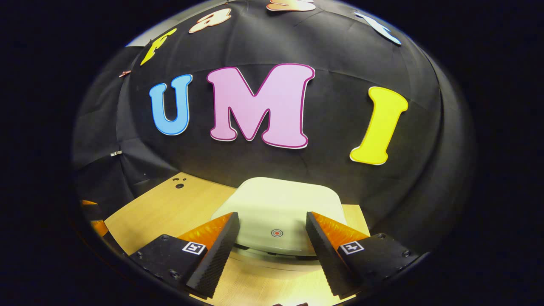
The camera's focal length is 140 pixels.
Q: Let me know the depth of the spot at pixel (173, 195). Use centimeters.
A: ~54.9 cm
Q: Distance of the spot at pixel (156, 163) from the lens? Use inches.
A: ~25.9 in
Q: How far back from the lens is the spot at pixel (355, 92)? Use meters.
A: ~0.285 m
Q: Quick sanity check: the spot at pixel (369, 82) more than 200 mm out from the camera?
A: Yes
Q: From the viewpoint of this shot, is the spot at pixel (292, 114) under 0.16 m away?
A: No
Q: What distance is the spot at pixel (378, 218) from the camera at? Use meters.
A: ~0.514 m
